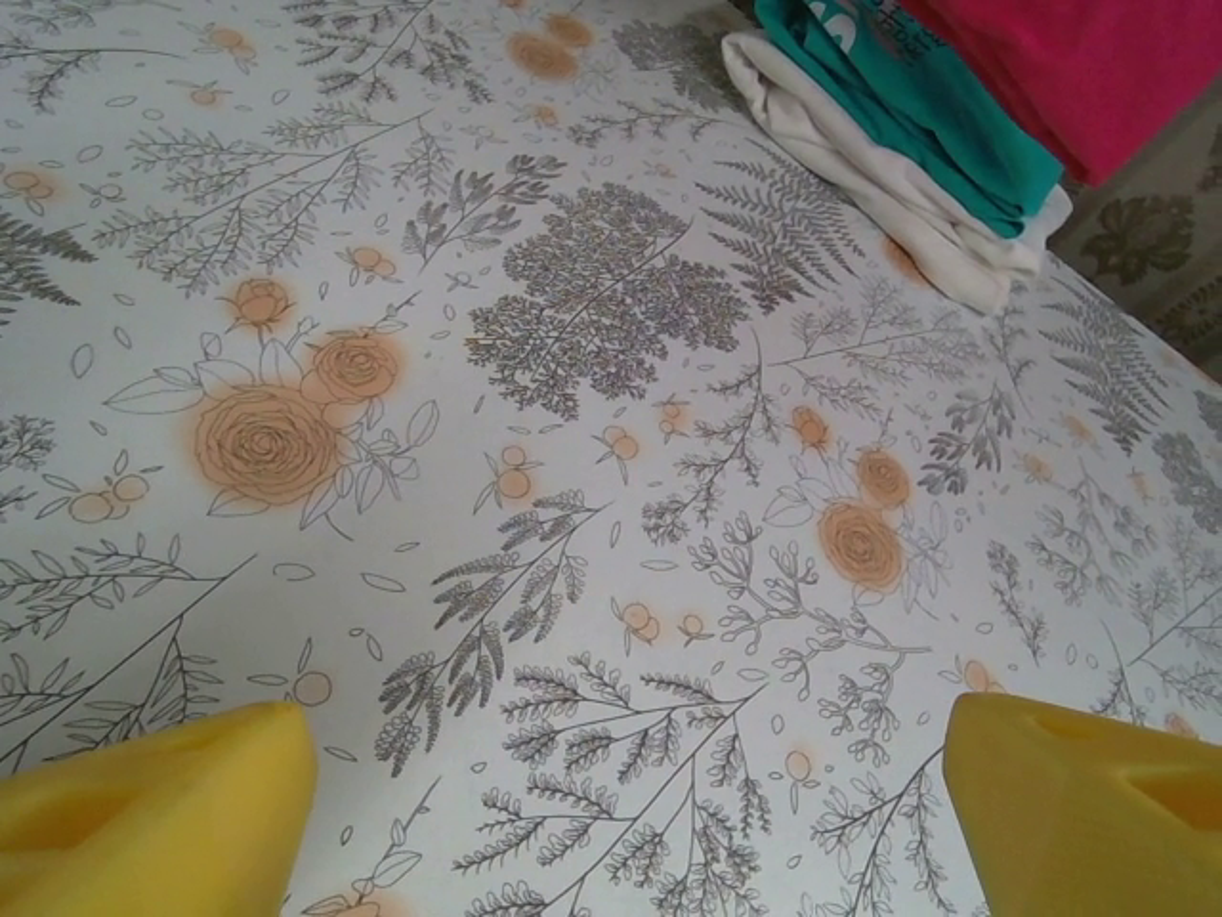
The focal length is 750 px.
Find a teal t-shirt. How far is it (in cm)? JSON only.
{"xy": [902, 85], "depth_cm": 40.3}
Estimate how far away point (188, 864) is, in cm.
6.9
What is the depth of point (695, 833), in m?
0.212
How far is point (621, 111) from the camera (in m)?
0.400
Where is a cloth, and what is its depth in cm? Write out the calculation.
Position in the image: (965, 258)
Opposite edges: (751, 111), (1043, 262)
Size in pixels = √((1043 − 751)² + (262 − 111)²) = 329 px
Physical size ≈ 18.9 cm
Depth = focal length × physical size ÷ size in pixels = 750 × 18.9 ÷ 329 = 43.1 cm
